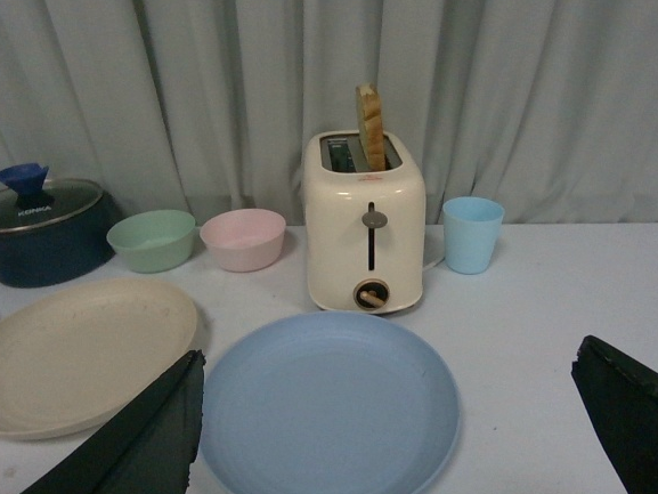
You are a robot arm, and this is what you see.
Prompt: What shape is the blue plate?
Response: round

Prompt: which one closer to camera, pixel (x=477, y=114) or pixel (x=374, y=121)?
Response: Pixel (x=374, y=121).

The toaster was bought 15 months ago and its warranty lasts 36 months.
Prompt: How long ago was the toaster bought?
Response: 15 months ago

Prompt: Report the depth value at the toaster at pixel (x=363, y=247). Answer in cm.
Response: ~47.2 cm.

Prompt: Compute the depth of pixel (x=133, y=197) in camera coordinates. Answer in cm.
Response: ~69.7 cm.

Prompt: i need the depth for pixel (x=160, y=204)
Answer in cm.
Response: ~70.3 cm.

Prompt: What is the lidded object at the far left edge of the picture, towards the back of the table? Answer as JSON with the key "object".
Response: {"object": "cooking pot"}

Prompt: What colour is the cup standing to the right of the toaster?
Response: light blue

